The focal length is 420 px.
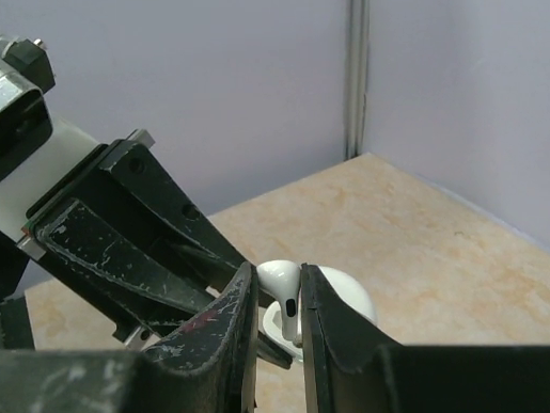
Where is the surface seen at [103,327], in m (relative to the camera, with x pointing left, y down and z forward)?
(0.238, 0.167, 0.585)

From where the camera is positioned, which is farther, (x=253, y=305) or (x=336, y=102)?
(x=336, y=102)

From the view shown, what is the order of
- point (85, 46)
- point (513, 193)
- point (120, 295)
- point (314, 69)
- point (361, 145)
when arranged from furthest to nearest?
point (361, 145)
point (314, 69)
point (513, 193)
point (85, 46)
point (120, 295)

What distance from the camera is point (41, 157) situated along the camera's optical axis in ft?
0.622

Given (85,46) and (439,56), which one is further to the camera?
(439,56)

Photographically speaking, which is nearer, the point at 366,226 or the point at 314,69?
the point at 366,226

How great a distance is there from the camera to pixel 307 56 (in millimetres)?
801

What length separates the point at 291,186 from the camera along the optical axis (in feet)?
2.759

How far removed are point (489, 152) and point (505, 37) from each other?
0.586 ft

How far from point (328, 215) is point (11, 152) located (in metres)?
0.618

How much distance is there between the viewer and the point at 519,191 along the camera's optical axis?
0.651 metres

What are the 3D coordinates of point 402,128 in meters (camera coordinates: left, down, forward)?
(-0.255, -0.157, 0.831)

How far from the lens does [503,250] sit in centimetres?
64.6

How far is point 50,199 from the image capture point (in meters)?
0.192

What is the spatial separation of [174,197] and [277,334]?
80 millimetres

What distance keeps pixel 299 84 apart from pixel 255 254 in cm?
35.4

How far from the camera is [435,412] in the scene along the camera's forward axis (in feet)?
0.099

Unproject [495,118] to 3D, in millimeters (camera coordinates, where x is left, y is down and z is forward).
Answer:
(-348, -139, 644)

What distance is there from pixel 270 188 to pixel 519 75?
0.501 meters

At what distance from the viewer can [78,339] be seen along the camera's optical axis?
0.570 meters

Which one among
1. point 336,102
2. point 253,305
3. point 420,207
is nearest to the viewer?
point 253,305

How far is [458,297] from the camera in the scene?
57.6 centimetres

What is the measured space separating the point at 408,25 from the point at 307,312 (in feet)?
2.463
